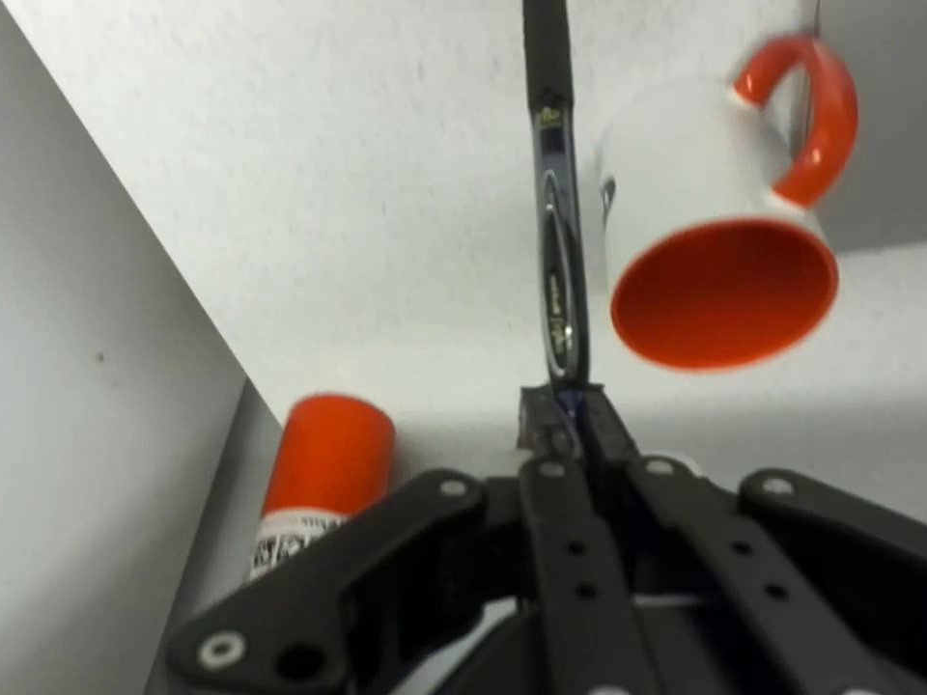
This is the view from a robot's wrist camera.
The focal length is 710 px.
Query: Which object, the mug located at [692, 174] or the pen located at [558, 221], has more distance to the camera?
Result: The mug is more distant.
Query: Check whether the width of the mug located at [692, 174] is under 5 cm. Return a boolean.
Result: false
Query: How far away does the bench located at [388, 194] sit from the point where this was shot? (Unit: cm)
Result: Roughly 37.7 cm from the viewpoint.
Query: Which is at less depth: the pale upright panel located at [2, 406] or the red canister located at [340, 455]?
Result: It's the pale upright panel.
